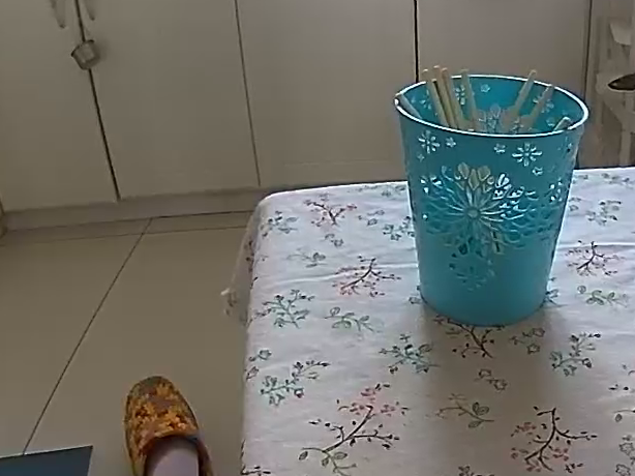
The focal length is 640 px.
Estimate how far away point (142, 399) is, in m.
0.862
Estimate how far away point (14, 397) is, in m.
1.010
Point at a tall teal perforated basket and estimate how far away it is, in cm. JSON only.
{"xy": [486, 195], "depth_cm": 40.0}
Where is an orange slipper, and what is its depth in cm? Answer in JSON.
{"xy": [158, 414], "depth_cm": 84.2}
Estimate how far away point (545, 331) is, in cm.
46.6
